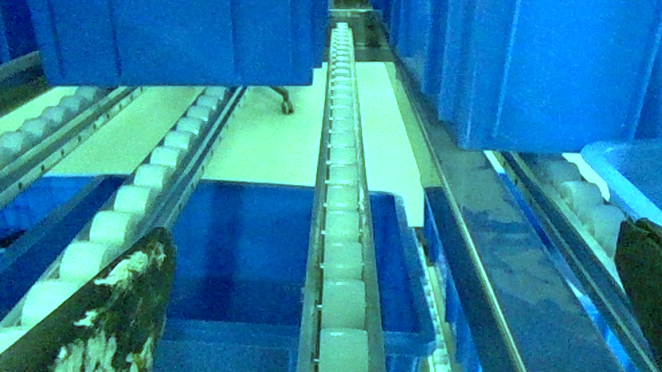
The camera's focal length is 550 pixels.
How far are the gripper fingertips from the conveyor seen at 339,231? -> 0.245 m
